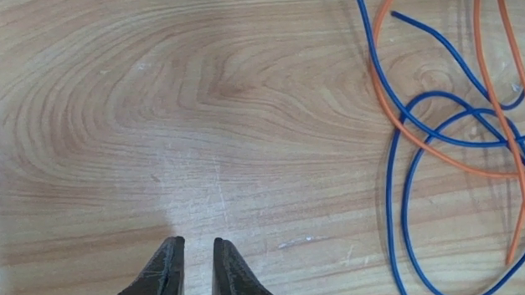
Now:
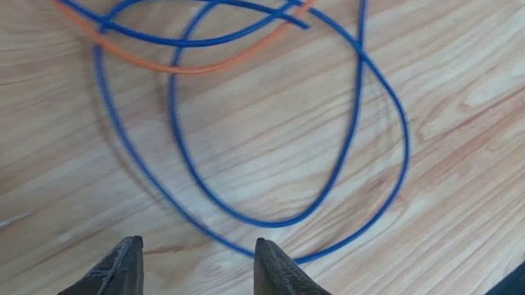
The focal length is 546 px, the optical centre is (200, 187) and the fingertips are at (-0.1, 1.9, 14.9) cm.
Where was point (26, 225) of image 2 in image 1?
[320, 245]
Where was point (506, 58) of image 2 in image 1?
out of view
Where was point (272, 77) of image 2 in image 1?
[485, 198]
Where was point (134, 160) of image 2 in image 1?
[386, 227]
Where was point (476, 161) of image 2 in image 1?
out of view
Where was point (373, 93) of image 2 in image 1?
out of view
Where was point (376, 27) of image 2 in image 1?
out of view
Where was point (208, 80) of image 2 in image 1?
[441, 187]
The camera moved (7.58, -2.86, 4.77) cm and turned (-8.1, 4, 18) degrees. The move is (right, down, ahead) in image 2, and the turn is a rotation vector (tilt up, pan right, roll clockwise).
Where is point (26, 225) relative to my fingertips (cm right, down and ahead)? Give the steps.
In image 1: (320, 245)
Lens distortion: small
Without the rotation = (320, 245) rotated by (8.1, -4, -18) degrees = (281, 135)
Parallax in x = 281 - 26 = 255 px
Pixels from centre = 281 - 200 = 81 px
Depth = (focal length × move right - pixels from centre × move ahead) / parallax = (546 × 7.58 - 81 × 4.77) / 255 = (4138.68 - 386.37) / 255 = 3752.31 / 255 = 14.7 cm
Right of the camera = (x - centre x) × depth / focal length = (26 - 200) × 14.7 / 546 = -4.7 cm
Down from the camera = (y - centre y) × depth / focal length = (225 - 187) × 14.7 / 546 = 1.0 cm
Offset = (right, down, depth) - fingertips = (-4.7, 1.0, 14.7) - (-0.1, 1.9, 14.9) = (-4.6, -0.9, -0.2) cm
Between the fingers? maybe
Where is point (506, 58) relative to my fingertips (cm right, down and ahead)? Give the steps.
In image 1: out of view, so can't triangulate
Estimated depth ≈ 21.2 cm
Right of the camera ≈ 12.1 cm
Down from the camera ≈ -5.1 cm
Offset = (right, down, depth) - fingertips = (12.1, -5.1, 21.2) - (-0.1, 1.9, 14.9) = (12.2, -7.0, 6.3) cm
Between the fingers? no
